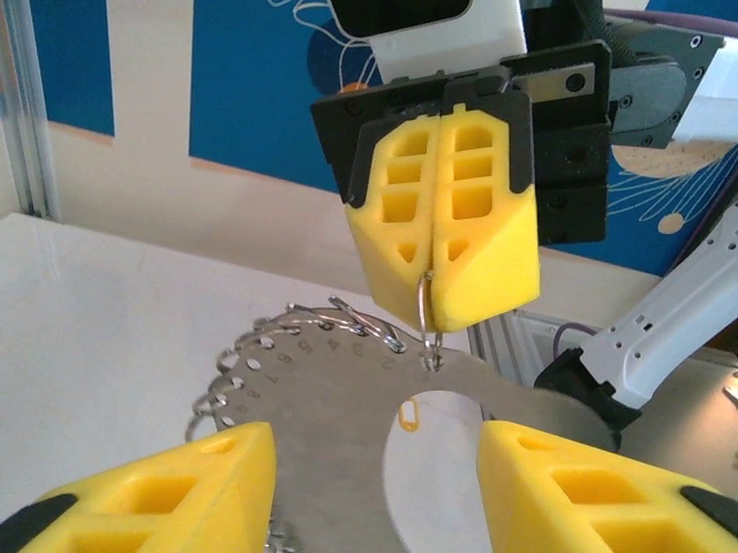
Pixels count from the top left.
### distance camera pixel (609,483)
In cm, please. Tell me briefly.
Depth: 7.0cm.

### Along the viewing direction, how far away is pixel (460,62), in cm? Tell me briefly.
Estimated at 16.3cm.

### Tell me how far into the scene pixel (163,289) sits, measured from the camera. In cm, please. Tell me briefly.
Somewhere near 60.7cm.

### Please tell me the depth of pixel (74,160) as seen from the camera. In cm, please. Tell me briefly.
68.8cm from the camera.

### How much farther off is pixel (671,220) than pixel (375,173), in cm? Tell me briefly.
By about 54.6cm.

